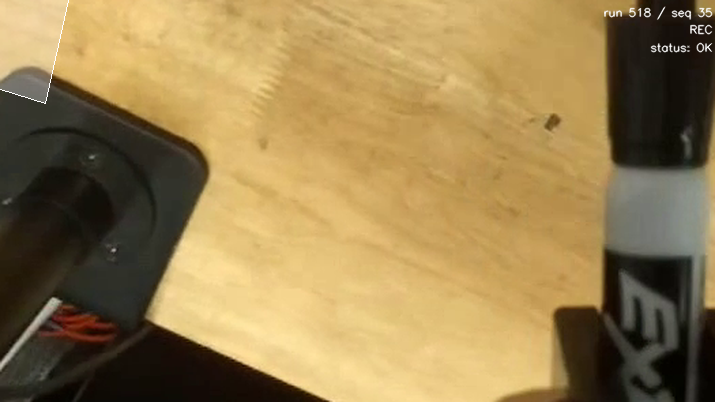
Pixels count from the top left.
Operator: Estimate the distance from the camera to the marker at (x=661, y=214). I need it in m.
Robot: 0.154 metres
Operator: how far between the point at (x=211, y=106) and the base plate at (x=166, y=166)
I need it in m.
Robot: 0.027 metres
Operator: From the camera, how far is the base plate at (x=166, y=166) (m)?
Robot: 0.361 metres
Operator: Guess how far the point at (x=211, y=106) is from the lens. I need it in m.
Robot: 0.357 metres
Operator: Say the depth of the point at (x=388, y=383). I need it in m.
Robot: 0.403 metres
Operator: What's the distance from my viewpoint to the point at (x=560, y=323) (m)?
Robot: 0.158 metres
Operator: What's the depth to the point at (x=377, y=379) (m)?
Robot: 0.402 metres
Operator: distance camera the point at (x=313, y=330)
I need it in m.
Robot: 0.396 metres
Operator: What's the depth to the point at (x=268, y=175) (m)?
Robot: 0.366 metres
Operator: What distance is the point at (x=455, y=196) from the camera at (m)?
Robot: 0.359 metres
